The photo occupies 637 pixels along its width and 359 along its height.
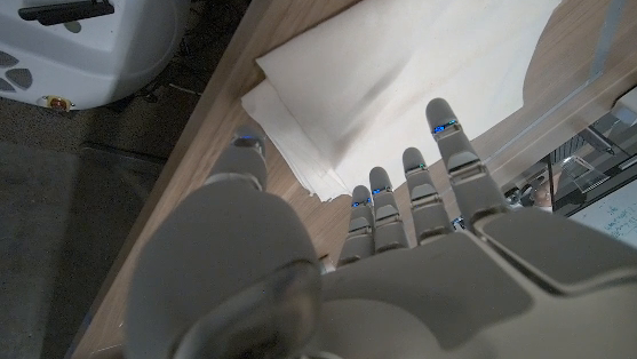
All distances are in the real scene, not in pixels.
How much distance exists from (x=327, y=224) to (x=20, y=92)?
2.338 feet

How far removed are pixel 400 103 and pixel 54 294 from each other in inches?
45.08

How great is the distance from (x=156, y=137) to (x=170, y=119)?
114 millimetres

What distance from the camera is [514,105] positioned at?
0.311 metres

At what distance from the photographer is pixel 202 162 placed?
19.7 cm

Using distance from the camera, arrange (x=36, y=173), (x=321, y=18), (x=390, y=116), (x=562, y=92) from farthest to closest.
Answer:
1. (x=36, y=173)
2. (x=562, y=92)
3. (x=390, y=116)
4. (x=321, y=18)

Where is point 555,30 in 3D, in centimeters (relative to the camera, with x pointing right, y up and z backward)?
(23.5, 13.6, -25.1)

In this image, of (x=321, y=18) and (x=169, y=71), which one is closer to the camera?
(x=321, y=18)

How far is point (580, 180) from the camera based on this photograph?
98.5cm

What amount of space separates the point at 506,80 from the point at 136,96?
118.6 cm

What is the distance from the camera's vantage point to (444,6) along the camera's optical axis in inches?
6.66

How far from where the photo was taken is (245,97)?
0.539 feet

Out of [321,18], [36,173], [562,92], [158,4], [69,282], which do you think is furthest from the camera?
[36,173]

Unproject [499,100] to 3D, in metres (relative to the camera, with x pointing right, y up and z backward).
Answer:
(0.207, 0.083, -0.289)

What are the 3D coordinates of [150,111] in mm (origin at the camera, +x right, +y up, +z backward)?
(-696, 258, -1066)

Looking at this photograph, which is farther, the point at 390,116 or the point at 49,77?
the point at 49,77

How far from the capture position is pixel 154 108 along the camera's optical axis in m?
1.062

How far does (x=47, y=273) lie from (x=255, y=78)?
3.634 ft

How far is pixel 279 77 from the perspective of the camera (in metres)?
0.161

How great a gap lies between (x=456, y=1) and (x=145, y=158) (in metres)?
1.345

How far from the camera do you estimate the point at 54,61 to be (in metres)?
0.550

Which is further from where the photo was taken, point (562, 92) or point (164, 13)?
point (164, 13)

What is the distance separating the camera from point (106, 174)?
108.6 cm
